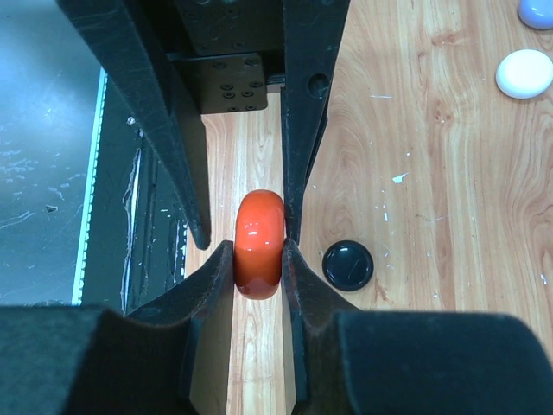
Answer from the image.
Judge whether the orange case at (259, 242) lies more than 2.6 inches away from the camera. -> Yes
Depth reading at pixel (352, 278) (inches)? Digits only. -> 12.5
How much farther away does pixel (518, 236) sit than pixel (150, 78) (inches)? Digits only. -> 7.9
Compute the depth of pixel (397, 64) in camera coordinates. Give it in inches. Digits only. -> 14.5
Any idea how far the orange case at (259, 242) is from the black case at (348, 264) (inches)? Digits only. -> 8.2
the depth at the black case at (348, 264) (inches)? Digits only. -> 12.6
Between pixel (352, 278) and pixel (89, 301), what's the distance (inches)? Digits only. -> 11.2
